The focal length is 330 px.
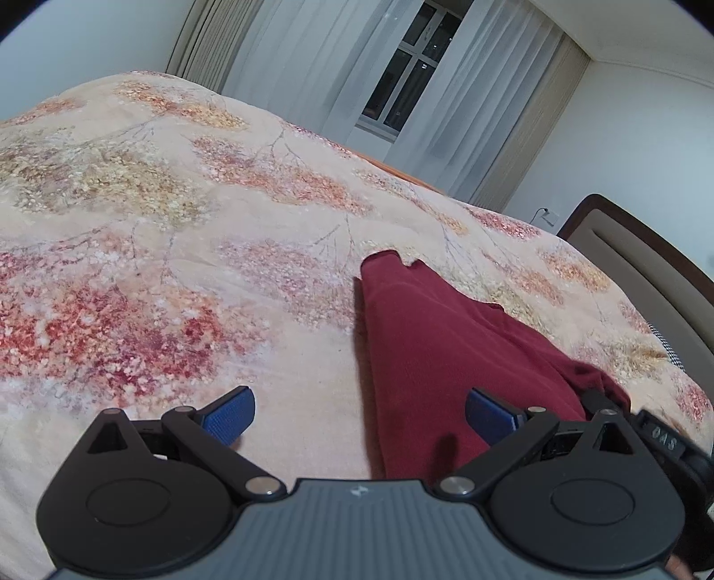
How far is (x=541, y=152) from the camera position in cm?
244.5

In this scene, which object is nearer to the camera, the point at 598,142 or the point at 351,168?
the point at 351,168

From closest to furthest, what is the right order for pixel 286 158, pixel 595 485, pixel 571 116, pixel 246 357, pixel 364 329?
1. pixel 595 485
2. pixel 246 357
3. pixel 364 329
4. pixel 286 158
5. pixel 571 116

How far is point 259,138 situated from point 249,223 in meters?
0.314

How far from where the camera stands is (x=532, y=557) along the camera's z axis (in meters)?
0.037

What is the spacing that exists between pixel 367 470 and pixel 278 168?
0.463 metres

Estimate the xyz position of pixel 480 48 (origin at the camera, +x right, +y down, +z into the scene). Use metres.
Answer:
(0.987, -2.159, 1.973)

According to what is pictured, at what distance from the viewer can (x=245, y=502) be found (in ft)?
0.183

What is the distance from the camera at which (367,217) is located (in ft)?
1.686

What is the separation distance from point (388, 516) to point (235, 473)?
3.5 cm

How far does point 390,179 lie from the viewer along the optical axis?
71.1 centimetres

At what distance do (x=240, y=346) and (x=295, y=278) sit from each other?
10.4 cm

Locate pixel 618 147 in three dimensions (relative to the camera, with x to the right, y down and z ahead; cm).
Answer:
(185.4, -116.9, 162.6)

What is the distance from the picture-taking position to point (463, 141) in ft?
8.173

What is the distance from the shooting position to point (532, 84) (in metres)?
2.133

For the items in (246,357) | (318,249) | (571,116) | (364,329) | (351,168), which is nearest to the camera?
(246,357)

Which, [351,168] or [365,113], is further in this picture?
[365,113]

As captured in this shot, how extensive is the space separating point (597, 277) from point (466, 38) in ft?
7.824

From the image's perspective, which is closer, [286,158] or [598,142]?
[286,158]

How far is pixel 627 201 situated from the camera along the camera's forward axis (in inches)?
60.20

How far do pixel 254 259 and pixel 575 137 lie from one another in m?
2.943

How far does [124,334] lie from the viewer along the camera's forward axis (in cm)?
16.6

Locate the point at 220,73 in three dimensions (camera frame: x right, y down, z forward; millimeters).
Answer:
(-1096, -1833, 1917)
